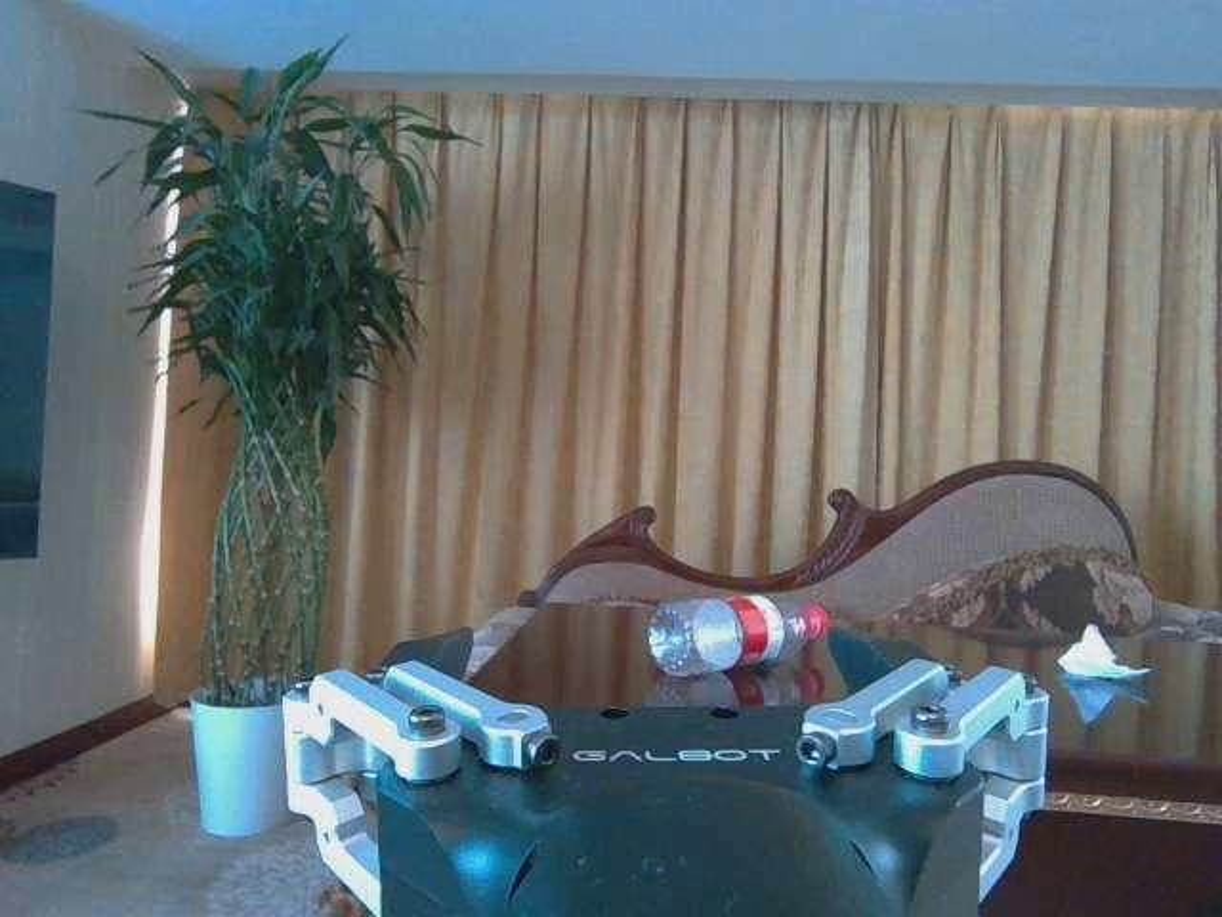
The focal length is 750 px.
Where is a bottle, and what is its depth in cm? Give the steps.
Pixel: (737, 631)
Edge pixels: (735, 597), (743, 668)
Span in the image = sqrt((743 - 735)**2 + (668 - 597)**2) = 71 px
Real span ~ 6.2 cm
Depth = focal length * real span / span in the image = 750 * 6.2 / 71 = 65.5 cm
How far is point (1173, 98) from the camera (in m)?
2.510
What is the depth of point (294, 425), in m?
2.016
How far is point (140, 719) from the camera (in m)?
2.614
